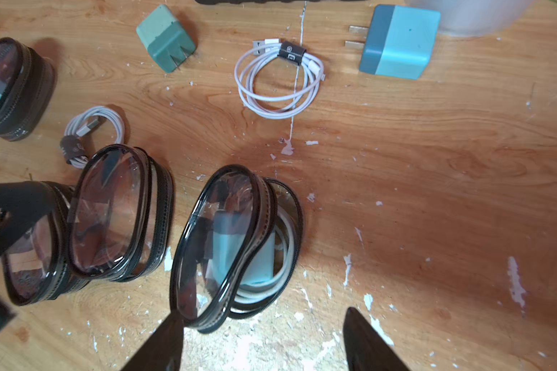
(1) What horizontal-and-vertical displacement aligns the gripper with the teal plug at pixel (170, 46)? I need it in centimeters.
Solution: 9.4 left / 9.5 up
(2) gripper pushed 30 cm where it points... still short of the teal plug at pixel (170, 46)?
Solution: No.
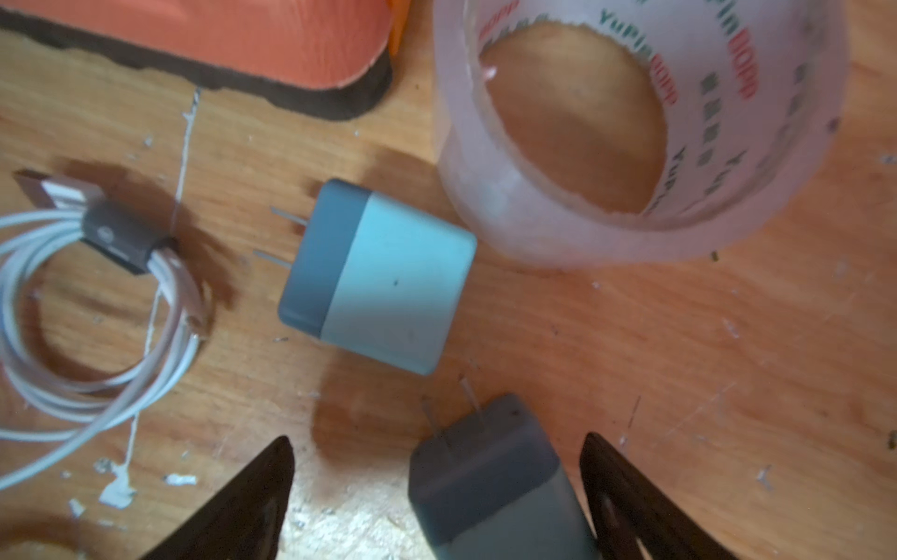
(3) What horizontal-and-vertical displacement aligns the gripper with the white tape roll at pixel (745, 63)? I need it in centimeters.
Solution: 8.3 right / 9.7 up
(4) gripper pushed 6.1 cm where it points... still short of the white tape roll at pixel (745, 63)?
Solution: No.
